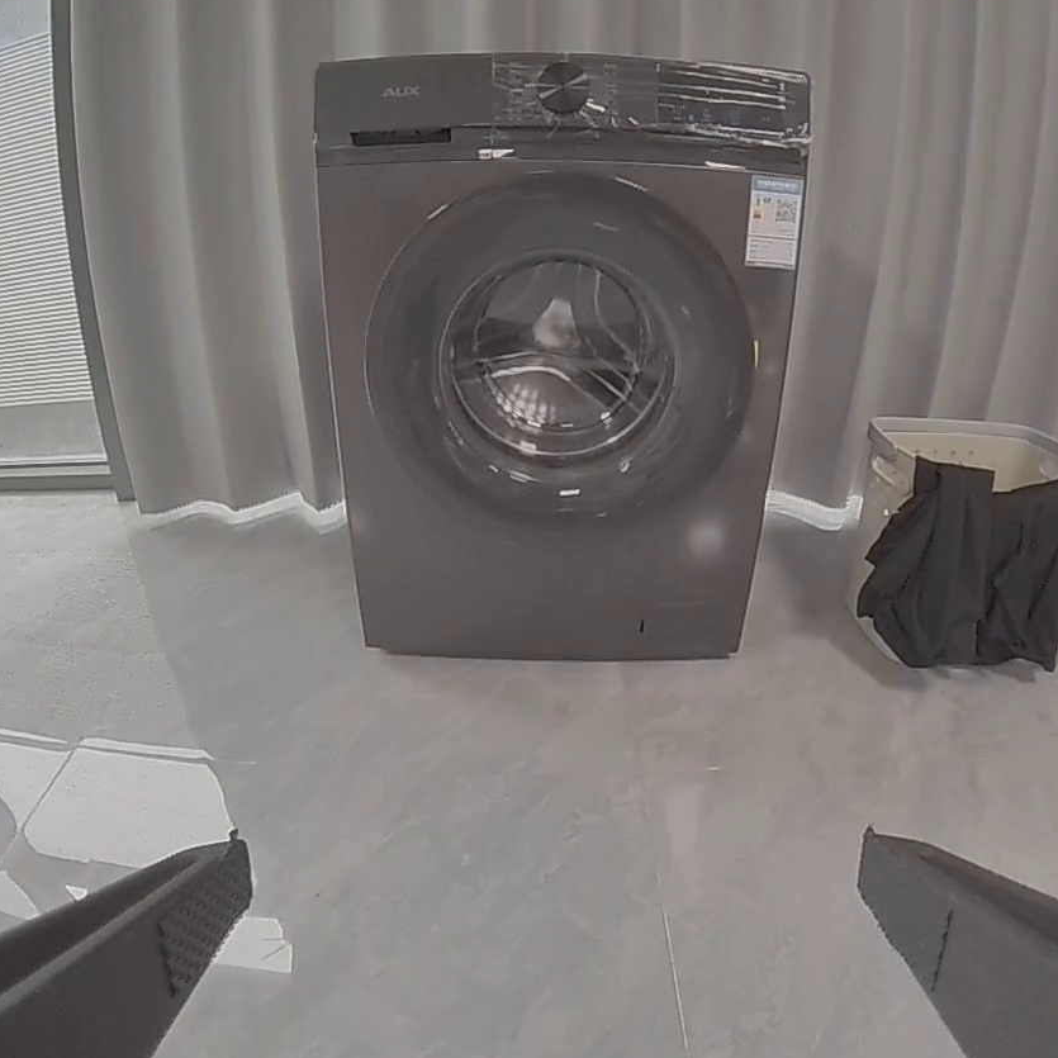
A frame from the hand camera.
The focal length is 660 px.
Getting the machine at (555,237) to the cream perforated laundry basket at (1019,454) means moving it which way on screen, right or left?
Right.
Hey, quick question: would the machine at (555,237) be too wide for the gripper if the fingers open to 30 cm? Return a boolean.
True
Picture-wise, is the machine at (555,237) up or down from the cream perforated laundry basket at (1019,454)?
Up.
